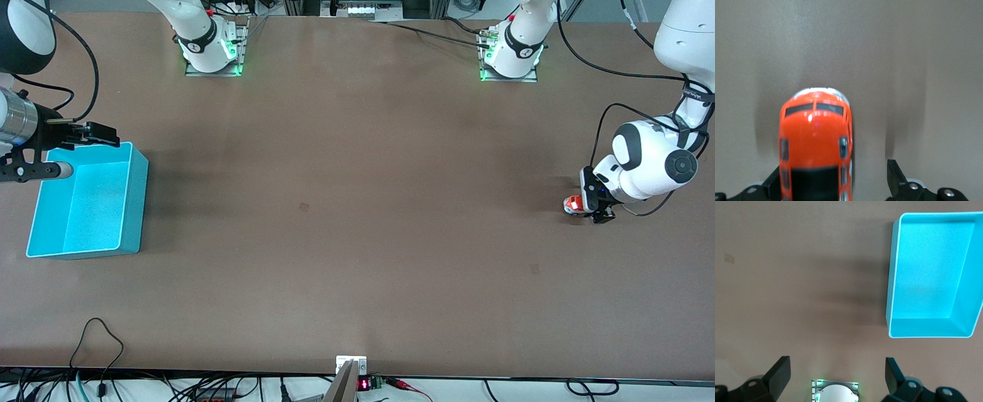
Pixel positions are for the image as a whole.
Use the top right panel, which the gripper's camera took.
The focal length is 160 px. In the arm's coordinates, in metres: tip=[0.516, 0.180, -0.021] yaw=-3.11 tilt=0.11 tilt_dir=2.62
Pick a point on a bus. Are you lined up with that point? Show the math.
Bus: at (816, 143)
Where the gripper would land: (840, 163)
Error right in the picture ≈ -0.016 m
Error up in the picture ≈ 0.043 m
Picture right, in the arm's axes = (cos(yaw), sin(yaw)) = (cos(-3.11), sin(-3.11)) = (-1.000, -0.032)
Picture up, in the arm's axes = (-sin(yaw), cos(yaw)) = (0.032, -1.000)
Move = error right × picture right + error up × picture up = -0.016 × (-1.000, -0.032) + 0.043 × (0.032, -1.000) = (0.017, -0.042) m
Target = tip + move = (0.516, 0.180) + (0.017, -0.042) = (0.533, 0.138) m
Length of the move = √(0.017² + (-0.042)²) = 0.045 m
Lined up (within 0.02 m)? 0.045 ≥ 0.02, so no
